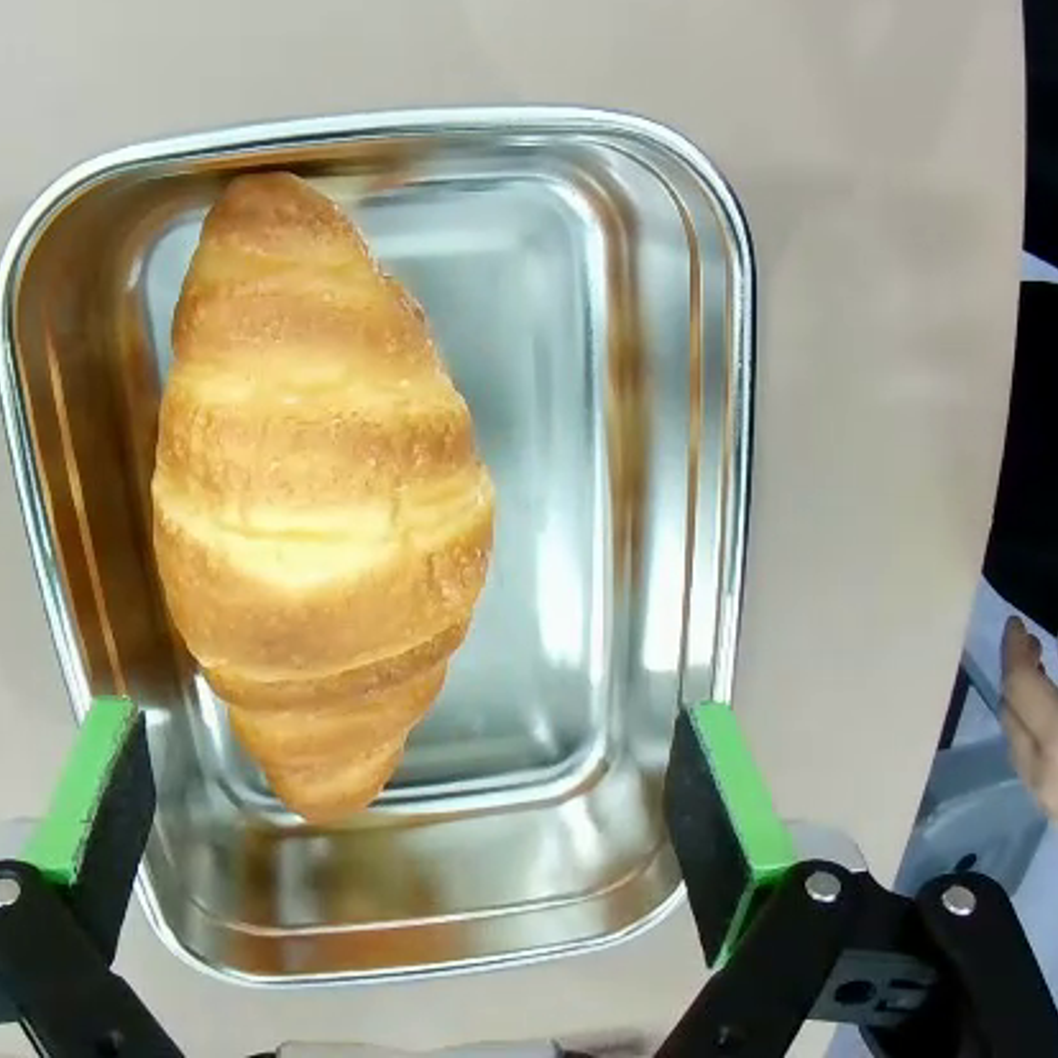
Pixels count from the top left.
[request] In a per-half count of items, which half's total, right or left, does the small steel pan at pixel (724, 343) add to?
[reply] Right
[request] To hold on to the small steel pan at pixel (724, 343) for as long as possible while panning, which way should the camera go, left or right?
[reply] Right
